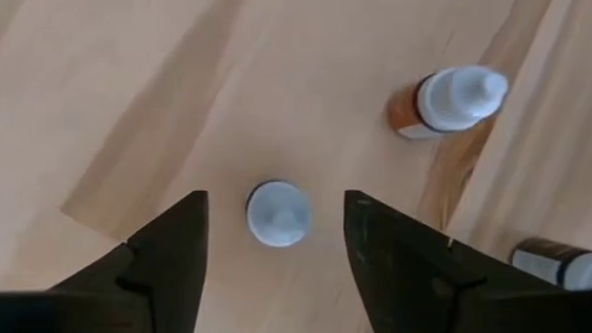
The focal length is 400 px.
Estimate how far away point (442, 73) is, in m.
0.115
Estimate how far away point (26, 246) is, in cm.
14.1
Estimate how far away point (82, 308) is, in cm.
3.8
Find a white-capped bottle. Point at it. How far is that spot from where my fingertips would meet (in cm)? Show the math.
Where the fingertips would meet: pixel (280, 205), depth: about 10.9 cm
White-capped bottle: pixel (440, 105), depth: about 11.3 cm
Ahead = object depth - fingertip depth = 11.3 - 10.9 = 0.4 cm
Right of the fingertips: about 4.5 cm
Down from the fingertips: about -2.7 cm
Straight-line distance = sqrt(ahead^2 + right^2 + down^2) = sqrt(0.4^2 + 4.5^2 + (-2.7)^2) = 5.3 cm
